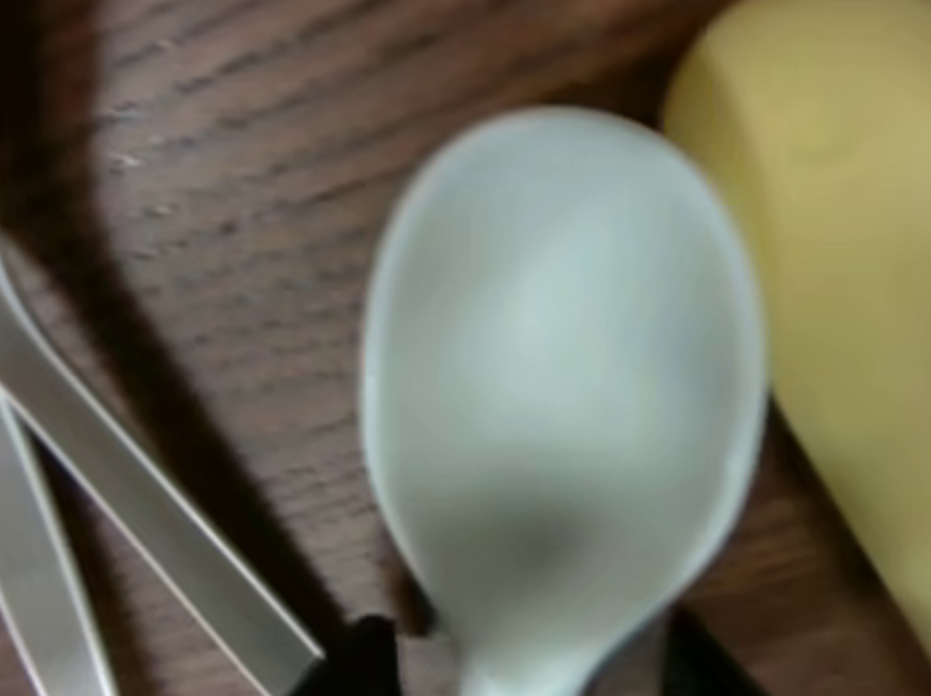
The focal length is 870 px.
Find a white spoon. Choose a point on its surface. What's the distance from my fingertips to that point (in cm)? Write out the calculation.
Where the fingertips would meet: at (526, 658), depth ≈ 9.5 cm
White spoon: at (564, 326), depth ≈ 6.9 cm
Ahead = object depth − fingertip depth = 6.9 − 9.5 = -2.6 cm
Right of the fingertips ≈ 0.3 cm
Down from the fingertips ≈ -3.6 cm
Distance = √(ahead² + right² + down²) = √((-2.6)² + 0.3² + (-3.6)²) = 4.5 cm
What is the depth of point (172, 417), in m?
0.09
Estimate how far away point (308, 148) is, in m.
0.07
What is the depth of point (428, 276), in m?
0.07
